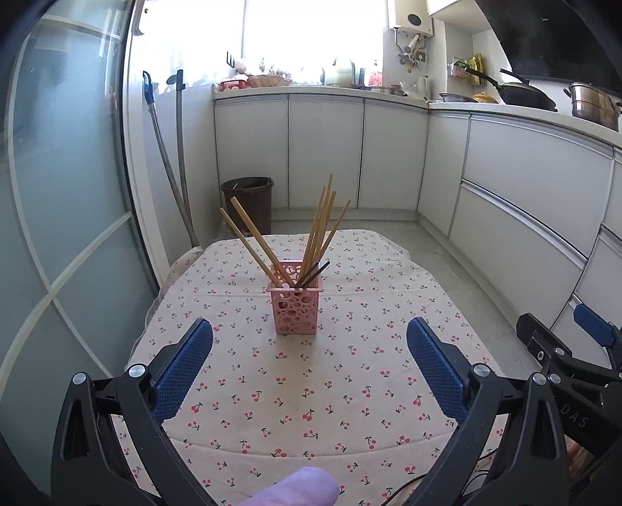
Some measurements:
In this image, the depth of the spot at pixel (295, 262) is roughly 38.8 cm.
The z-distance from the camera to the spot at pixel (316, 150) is 121.0 cm.
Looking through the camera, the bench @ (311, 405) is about 27.1 cm away.
